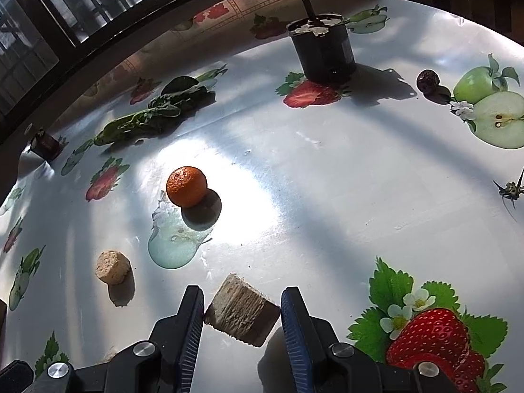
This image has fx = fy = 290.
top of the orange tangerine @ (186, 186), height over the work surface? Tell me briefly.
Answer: It reaches 2.4 centimetres.
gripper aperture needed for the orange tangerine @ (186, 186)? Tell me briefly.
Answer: I'd say 3.2 centimetres.
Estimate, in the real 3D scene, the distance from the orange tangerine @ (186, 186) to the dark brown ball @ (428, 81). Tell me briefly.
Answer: The distance is about 21.7 centimetres.
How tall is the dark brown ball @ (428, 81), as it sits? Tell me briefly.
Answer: It's 1.6 centimetres tall.
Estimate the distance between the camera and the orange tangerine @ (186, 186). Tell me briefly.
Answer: The orange tangerine @ (186, 186) sits about 21.3 centimetres away.
